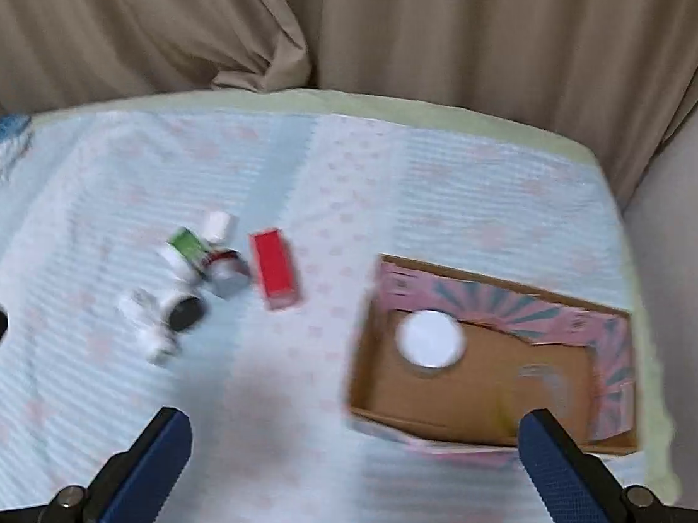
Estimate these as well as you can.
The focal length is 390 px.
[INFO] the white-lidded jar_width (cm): 7.9
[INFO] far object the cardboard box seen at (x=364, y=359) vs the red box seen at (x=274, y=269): red box
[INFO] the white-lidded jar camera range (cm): 41.7
